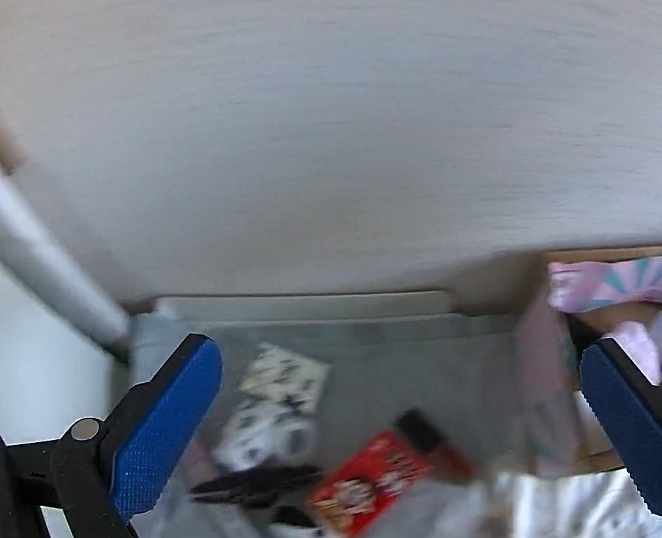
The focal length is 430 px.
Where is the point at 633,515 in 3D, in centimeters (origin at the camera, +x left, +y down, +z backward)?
(-26.8, 24.2, -27.8)

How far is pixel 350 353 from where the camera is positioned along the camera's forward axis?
1.329 feet

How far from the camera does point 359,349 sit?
0.405m

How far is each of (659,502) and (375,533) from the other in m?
0.319

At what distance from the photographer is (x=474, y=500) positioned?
32.2 cm

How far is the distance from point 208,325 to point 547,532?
0.369 metres

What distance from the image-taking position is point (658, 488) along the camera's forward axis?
5.8 cm

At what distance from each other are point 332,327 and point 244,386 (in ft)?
0.338

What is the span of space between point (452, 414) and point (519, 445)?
70mm

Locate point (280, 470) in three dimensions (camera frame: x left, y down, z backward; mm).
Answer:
(48, 171, -337)

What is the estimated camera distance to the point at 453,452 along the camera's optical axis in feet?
1.123

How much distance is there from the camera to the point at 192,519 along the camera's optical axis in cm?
33.0

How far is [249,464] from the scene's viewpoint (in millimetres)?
339

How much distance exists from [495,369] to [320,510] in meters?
0.208

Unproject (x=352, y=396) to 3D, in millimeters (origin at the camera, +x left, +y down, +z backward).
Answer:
(-18, 117, -382)

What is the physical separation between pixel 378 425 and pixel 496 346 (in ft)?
0.452

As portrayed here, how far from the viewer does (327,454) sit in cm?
35.0

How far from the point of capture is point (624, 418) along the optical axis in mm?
75
